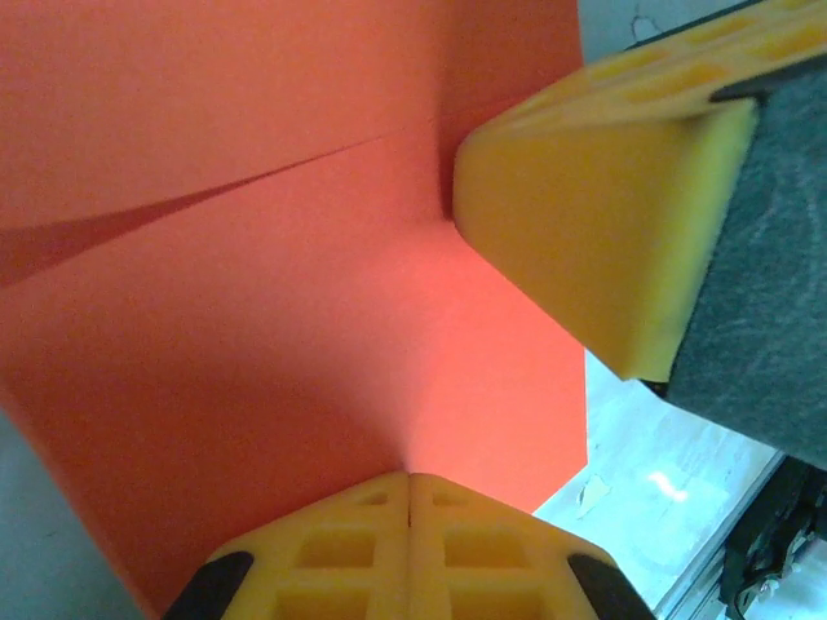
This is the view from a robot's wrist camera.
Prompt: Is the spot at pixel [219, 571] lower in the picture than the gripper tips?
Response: Yes.

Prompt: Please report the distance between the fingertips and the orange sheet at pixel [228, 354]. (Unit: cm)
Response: From the fingertips, the distance to the orange sheet at pixel [228, 354] comes to 4.7 centimetres.

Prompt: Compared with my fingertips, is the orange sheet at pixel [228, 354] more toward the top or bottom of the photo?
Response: The orange sheet at pixel [228, 354] is closer to the top edge than the fingertips.

